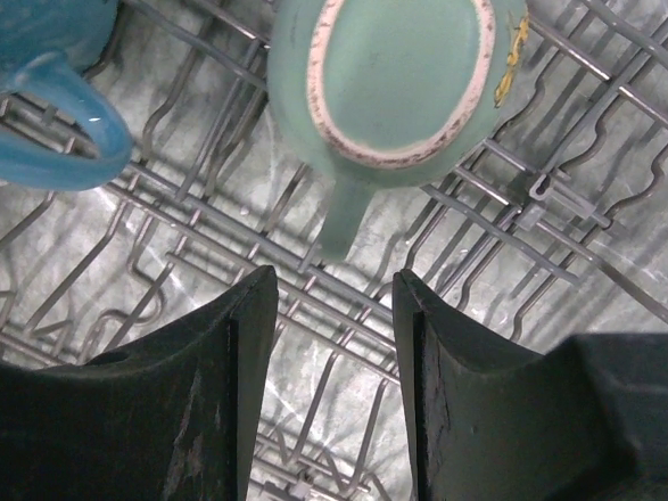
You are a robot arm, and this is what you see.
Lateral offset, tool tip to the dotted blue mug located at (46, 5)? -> Roughly 3 inches left.
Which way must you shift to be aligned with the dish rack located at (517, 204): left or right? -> Pretty sure it's right.
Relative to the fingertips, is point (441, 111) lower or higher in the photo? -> Point (441, 111) is higher in the photo.
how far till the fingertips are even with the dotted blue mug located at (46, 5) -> Looks like 2 inches.
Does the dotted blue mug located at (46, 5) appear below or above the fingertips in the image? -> In the image, the dotted blue mug located at (46, 5) is above the fingertips.
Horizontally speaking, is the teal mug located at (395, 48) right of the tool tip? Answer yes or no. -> Yes
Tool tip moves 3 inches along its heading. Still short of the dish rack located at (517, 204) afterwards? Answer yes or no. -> No
